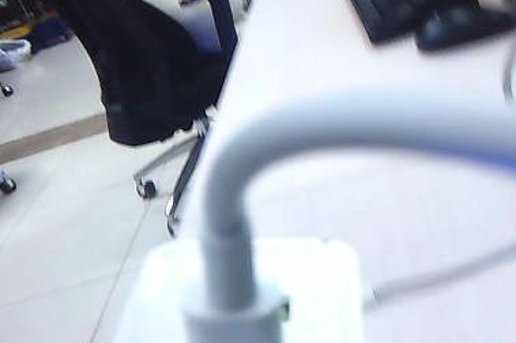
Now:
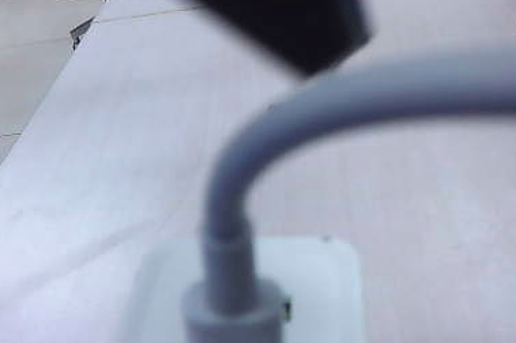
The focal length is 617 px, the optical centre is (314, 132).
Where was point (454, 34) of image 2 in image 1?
[475, 216]
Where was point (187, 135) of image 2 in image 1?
hidden
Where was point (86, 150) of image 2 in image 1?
out of view
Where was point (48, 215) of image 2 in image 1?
out of view
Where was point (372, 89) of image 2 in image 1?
moved
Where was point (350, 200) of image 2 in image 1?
out of view
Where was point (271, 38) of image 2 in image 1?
moved
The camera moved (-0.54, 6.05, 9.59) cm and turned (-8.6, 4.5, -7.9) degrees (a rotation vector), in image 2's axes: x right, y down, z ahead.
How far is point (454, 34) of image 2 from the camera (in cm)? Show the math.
Match in image 1: (475, 216)
Lens distortion: small
Corrected for the turn = (475, 216) rotated by (8.6, -4.5, 7.9) degrees = (416, 140)
Disparity in y = 140 - 34 = 106 px
Pixels from centre = 140 - 132 = 8 px
Depth = (focal length · move down - pixels from centre · move ahead) / disparity = (617 · 6.05 - 8 · 9.59) / 106 = (3732.85 - 76.72) / 106 = 3656.13 / 106 = 34.5 cm
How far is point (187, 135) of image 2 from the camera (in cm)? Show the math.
Match in image 1: hidden, so can't triangulate
Depth by eye ≈ 31.4 cm
